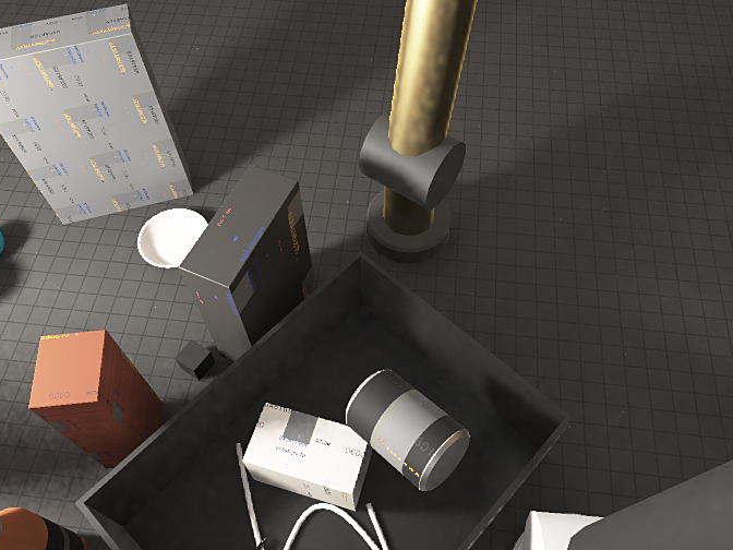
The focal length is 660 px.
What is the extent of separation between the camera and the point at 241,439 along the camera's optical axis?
0.785 meters

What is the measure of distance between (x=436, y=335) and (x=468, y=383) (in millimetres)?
77

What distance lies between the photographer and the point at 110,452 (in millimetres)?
724

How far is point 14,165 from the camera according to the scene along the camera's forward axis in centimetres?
102.2

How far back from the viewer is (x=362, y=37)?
1.163 metres

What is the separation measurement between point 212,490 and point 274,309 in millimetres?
219

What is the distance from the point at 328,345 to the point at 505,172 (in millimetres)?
385

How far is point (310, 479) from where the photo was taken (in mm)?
682

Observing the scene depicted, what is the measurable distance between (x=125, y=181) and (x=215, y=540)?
498 millimetres

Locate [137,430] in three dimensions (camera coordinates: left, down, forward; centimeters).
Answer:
(24.6, 16.7, 70.6)

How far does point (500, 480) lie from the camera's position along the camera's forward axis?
75.6 centimetres

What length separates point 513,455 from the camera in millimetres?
771

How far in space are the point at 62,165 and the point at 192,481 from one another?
44.6cm

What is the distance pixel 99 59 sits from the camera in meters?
0.754

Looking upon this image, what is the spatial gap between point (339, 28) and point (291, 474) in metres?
0.812

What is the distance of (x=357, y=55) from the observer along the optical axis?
1139 millimetres

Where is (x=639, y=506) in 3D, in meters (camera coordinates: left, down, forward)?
(-0.182, 0.154, 0.441)

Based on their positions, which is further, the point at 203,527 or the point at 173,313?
the point at 173,313

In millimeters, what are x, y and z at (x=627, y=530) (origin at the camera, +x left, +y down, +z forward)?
(-171, 167, 434)

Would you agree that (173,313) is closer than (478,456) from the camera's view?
No
